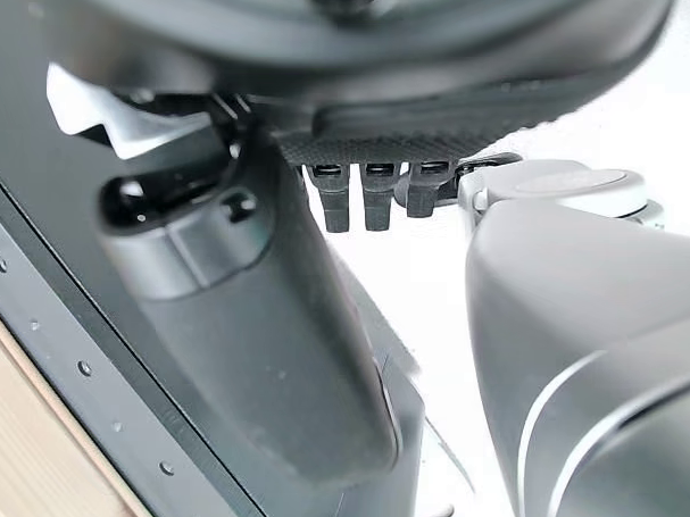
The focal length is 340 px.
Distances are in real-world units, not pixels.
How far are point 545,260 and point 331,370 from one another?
9.3cm

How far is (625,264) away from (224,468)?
0.980 ft

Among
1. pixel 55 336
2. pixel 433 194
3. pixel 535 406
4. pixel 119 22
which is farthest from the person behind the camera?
pixel 55 336

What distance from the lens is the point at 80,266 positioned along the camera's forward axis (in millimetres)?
271

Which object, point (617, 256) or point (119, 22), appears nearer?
point (119, 22)

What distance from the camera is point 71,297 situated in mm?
253

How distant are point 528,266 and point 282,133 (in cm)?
10.2

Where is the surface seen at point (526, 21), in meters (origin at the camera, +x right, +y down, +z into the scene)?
(0.022, -0.030, 0.043)

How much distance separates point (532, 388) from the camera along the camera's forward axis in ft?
0.28

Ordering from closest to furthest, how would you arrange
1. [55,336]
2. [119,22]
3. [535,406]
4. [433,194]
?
1. [119,22]
2. [535,406]
3. [433,194]
4. [55,336]

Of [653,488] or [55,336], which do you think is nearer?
[653,488]

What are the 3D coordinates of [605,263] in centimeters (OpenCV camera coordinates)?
(8.0, 0.1, 10.8)

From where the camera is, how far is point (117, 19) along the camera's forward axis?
41mm

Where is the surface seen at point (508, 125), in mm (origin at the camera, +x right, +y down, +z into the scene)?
(30, -24, 64)

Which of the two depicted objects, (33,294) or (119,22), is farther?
(33,294)

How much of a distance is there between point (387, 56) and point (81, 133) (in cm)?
4.9

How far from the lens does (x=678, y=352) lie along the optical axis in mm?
67

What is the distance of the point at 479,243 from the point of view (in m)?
0.15

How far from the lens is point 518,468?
0.281ft

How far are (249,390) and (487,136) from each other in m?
0.07

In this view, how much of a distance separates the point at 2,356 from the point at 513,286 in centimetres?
35.4

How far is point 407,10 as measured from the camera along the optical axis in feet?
0.14

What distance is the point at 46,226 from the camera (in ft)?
0.88
